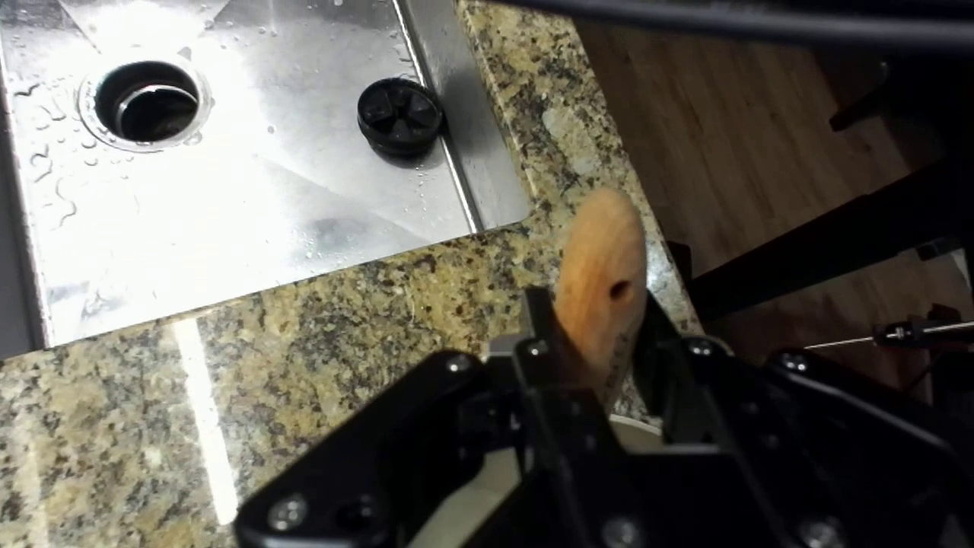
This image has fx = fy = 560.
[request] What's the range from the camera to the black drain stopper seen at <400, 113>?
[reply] Roughly 56.5 cm.
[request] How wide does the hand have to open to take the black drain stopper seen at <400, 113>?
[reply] Roughly 8.5 cm.
